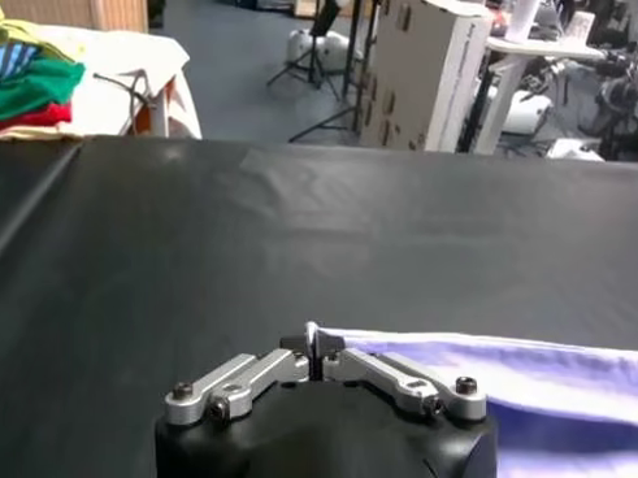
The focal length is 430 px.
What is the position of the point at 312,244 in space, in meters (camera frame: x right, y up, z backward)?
(-0.007, -0.006, -0.429)

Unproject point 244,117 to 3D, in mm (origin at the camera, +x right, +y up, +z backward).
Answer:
(-480, 781, -2731)

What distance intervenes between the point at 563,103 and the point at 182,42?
3.434 meters

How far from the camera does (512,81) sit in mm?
1501

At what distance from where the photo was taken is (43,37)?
23.58 inches

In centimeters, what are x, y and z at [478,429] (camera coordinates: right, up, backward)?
(5.7, -6.8, -15.5)

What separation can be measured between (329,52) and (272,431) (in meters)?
3.716

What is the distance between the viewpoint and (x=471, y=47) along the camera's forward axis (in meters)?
1.235

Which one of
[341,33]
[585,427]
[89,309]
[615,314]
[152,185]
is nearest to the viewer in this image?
[585,427]

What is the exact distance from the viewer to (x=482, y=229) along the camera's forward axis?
48.7cm

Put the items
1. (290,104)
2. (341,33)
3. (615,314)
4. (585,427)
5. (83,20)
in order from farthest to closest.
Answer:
1. (341,33)
2. (290,104)
3. (83,20)
4. (615,314)
5. (585,427)

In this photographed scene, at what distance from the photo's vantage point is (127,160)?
1.699 feet

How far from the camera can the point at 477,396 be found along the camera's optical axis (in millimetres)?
163

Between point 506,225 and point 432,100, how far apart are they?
0.941 meters

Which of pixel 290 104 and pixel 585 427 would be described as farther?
pixel 290 104

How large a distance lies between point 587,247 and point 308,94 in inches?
117.01

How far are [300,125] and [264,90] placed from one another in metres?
0.662

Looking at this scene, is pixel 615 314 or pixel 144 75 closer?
pixel 615 314

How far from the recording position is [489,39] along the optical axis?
4.377 feet

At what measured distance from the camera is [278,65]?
3.733m

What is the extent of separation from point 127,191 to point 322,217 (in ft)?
0.719

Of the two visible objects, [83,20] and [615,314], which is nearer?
[615,314]

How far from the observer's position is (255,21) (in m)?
5.080
